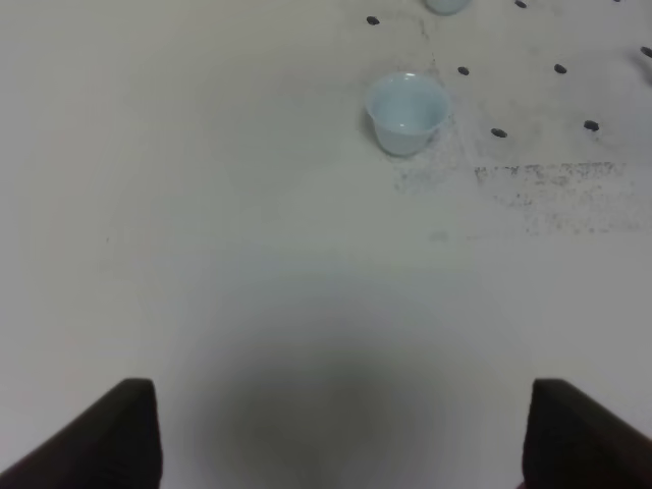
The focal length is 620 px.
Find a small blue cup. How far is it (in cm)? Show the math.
Position in the image: (405, 104)
Edge pixels: (395, 73), (424, 147)
Size in the image = √((424 - 395)² + (147 - 73)²) = 79 px
Real size ≈ 5.6 cm
Distance from the camera = focal length · real size / size in the image = 620 · 5.6 / 79 = 43.9 cm
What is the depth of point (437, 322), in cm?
37.7
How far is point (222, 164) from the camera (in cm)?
44.2
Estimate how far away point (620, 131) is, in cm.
46.3
